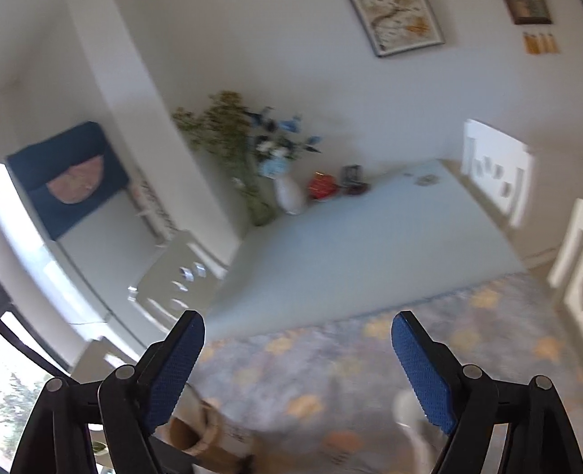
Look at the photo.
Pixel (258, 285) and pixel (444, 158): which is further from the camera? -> pixel (444, 158)
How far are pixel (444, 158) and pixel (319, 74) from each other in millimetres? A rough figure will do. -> 580
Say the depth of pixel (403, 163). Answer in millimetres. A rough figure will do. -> 1005
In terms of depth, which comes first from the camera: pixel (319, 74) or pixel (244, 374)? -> pixel (244, 374)
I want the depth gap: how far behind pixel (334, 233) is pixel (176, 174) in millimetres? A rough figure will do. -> 139
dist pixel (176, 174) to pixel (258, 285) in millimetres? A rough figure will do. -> 544
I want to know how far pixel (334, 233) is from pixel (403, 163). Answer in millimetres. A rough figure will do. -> 458
